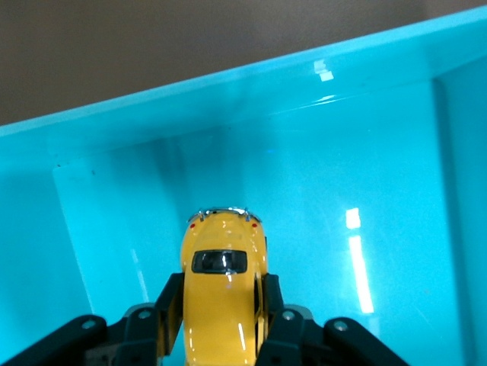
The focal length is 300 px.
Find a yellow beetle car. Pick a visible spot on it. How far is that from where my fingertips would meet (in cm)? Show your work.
Where the fingertips would meet: pixel (226, 291), depth ≈ 16.4 cm
Yellow beetle car: pixel (224, 251), depth ≈ 14.2 cm
Ahead = object depth - fingertip depth = 14.2 - 16.4 = -2.2 cm
Right of the fingertips ≈ 0.1 cm
Down from the fingertips ≈ -2.8 cm
Total distance = √(ahead² + right² + down²) = √((-2.2)² + 0.1² + (-2.8)²) = 3.6 cm
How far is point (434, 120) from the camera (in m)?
0.202
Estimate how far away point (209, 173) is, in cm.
22.4
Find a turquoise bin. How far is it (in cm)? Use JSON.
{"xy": [351, 142], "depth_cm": 21.1}
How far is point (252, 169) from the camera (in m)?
0.220
